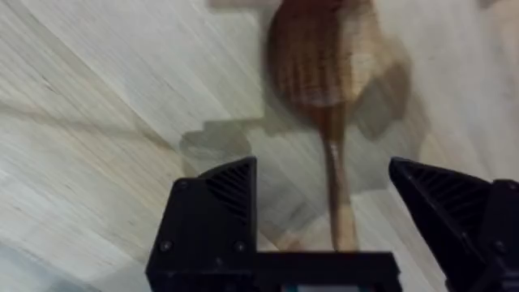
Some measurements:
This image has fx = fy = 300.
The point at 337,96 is 16 mm above the table.
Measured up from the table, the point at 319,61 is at 16 mm.
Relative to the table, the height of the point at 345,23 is 17 mm.
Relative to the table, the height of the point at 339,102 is 15 mm.
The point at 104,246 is 0 mm above the table.
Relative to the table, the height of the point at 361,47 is 17 mm.
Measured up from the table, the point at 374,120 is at 0 mm.
